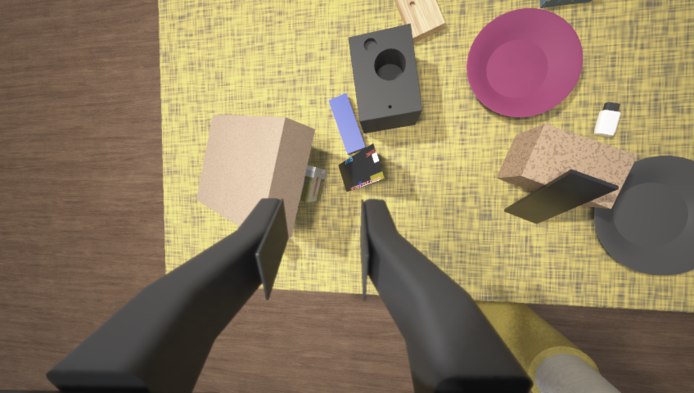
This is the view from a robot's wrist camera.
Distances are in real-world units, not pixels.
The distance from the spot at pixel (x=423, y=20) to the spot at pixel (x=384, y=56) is 95 mm.
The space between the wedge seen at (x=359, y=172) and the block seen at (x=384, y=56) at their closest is 31 mm.
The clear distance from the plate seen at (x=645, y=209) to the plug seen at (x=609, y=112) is 41 mm.
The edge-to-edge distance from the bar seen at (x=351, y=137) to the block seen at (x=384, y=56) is 5 mm.
